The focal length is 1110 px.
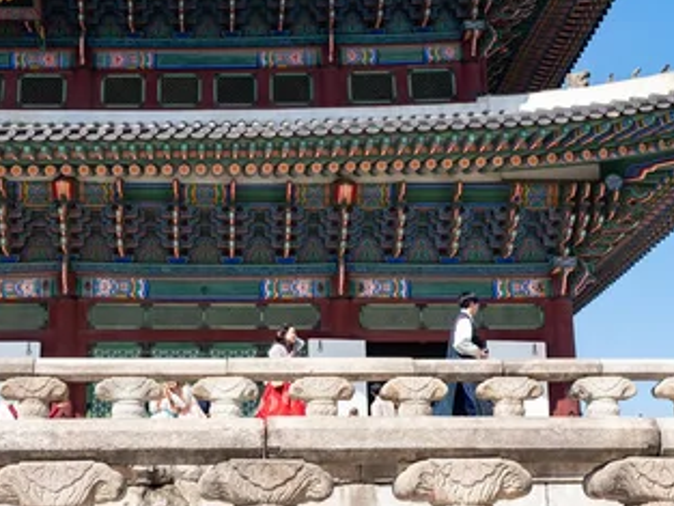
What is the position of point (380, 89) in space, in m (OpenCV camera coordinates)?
(0.73, -2.78, 18.83)

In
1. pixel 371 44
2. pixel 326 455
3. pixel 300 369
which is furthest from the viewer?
pixel 371 44

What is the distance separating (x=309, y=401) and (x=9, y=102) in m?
9.49

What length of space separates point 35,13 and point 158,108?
100.0 inches

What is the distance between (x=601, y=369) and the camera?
485 inches

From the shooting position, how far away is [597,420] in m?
5.68

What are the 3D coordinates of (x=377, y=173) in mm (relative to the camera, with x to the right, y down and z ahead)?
(591, -1159, 16152)

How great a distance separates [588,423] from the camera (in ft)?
18.5

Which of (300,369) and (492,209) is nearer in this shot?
(300,369)

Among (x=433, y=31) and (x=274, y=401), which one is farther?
(x=433, y=31)

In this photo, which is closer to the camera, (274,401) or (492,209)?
(274,401)

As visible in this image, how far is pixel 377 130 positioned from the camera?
15.6 metres

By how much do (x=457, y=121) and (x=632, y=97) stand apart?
2662 mm

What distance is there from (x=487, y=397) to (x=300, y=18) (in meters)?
9.20

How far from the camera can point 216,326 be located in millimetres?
17445

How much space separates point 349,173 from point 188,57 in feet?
13.9

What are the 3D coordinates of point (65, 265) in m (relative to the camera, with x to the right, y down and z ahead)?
(-4.18, 0.20, 17.06)

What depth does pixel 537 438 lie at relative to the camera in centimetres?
560

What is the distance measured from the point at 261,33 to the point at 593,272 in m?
6.97

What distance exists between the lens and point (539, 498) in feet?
32.0

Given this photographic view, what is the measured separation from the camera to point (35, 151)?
606 inches

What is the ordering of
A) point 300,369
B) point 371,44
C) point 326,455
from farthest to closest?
point 371,44 → point 300,369 → point 326,455

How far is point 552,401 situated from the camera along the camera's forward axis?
54.9ft
